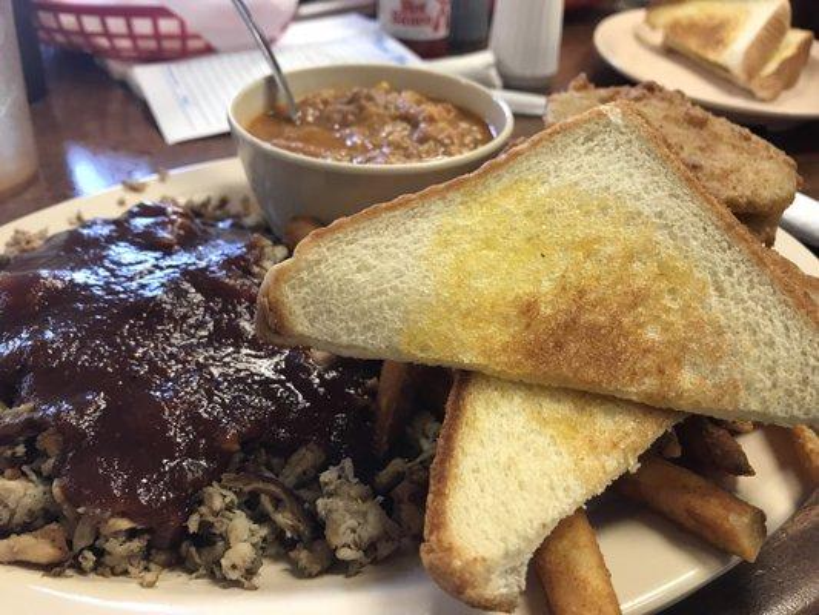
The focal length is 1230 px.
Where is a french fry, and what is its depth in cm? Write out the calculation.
Pixel: (698, 506)
Opposite edges: (629, 474), (764, 540)
Apparent span = sqrt((764 - 629)^2 + (540 - 474)^2) = 150 px
Physical span ≈ 4.3 cm
Distance = focal length * physical span / apparent span = 1230 * 4.3 / 150 = 35.3 cm
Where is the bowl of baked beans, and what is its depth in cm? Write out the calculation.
Pixel: (360, 136)
Opposite edges: (240, 154), (510, 114)
Apparent span = sqrt((510 - 240)^2 + (154 - 114)^2) = 273 px
Physical span ≈ 10.8 cm
Distance = focal length * physical span / apparent span = 1230 * 10.8 / 273 = 48.7 cm
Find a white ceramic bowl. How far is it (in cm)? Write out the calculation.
Pixel: (341, 179)
Opposite edges: (246, 166), (510, 114)
Apparent span = sqrt((510 - 246)^2 + (166 - 114)^2) = 269 px
Physical span ≈ 10.3 cm
Distance = focal length * physical span / apparent span = 1230 * 10.3 / 269 = 47.1 cm
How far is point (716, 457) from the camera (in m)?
0.362
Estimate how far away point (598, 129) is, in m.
0.397
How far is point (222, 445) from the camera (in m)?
0.373
